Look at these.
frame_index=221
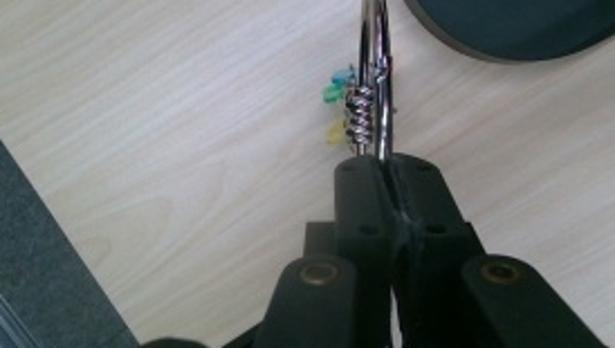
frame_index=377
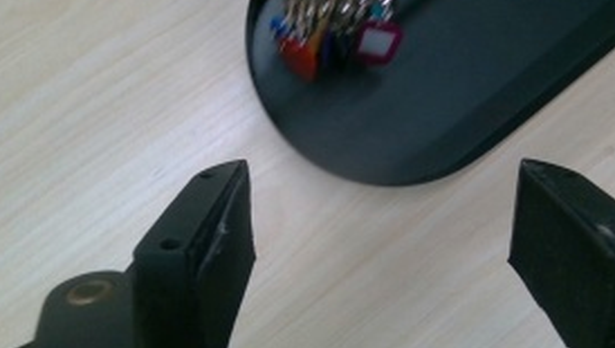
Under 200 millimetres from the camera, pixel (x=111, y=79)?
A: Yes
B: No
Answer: B
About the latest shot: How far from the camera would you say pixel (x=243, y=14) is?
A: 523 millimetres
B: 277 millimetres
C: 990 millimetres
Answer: B
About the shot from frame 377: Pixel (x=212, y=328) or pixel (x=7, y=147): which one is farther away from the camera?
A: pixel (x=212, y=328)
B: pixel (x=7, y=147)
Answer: B
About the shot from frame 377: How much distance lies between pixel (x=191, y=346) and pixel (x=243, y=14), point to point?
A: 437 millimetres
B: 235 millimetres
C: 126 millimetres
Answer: B
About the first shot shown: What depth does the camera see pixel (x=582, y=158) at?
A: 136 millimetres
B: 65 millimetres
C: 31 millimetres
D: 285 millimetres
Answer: D
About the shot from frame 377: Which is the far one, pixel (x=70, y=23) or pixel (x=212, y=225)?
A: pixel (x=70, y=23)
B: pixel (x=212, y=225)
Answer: A
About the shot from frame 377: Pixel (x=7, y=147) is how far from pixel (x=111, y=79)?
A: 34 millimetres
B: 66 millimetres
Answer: B
